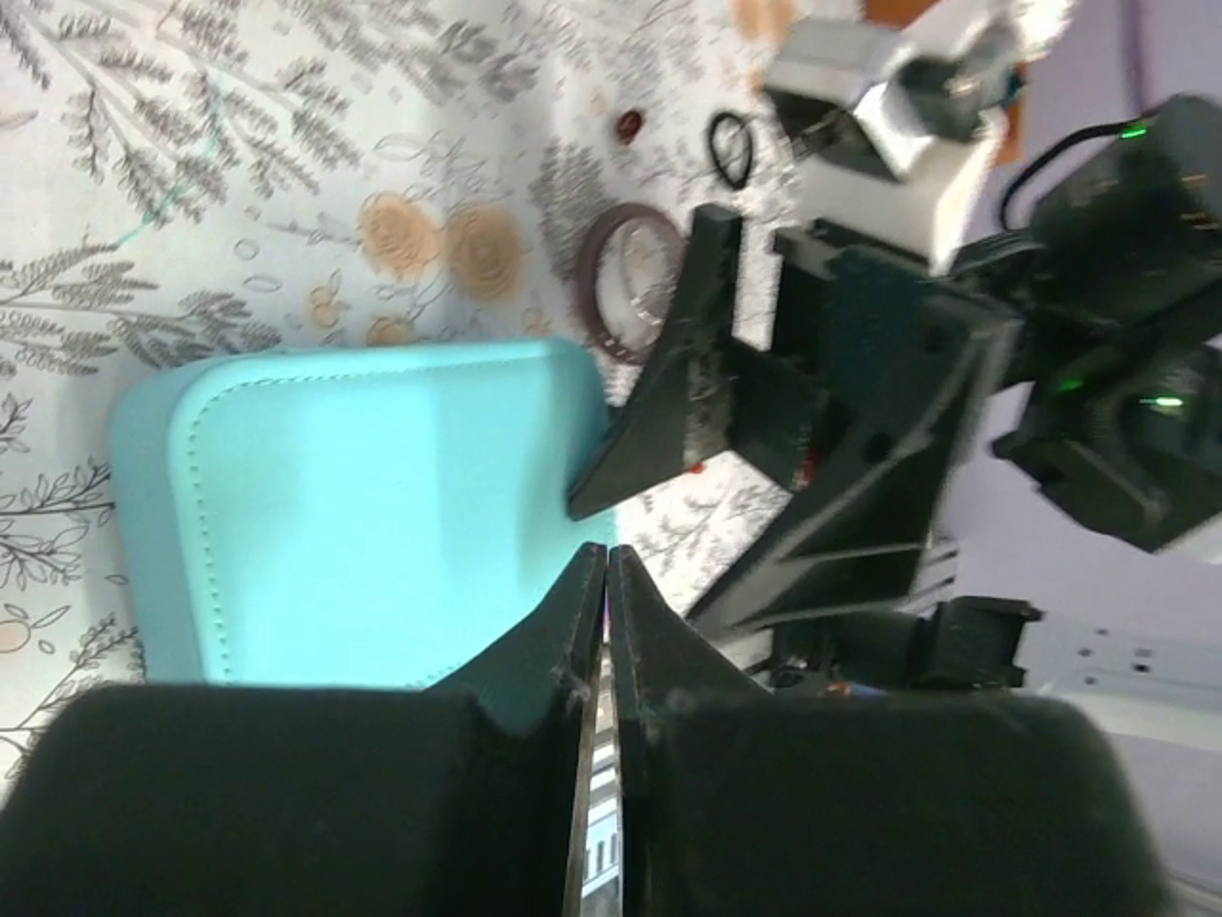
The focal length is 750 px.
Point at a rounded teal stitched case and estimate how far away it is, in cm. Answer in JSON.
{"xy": [340, 516], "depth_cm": 20.7}
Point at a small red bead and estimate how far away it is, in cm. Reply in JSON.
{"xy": [631, 123], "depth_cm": 35.2}
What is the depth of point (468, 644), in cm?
24.3
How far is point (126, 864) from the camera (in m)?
0.031
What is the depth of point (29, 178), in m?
0.192
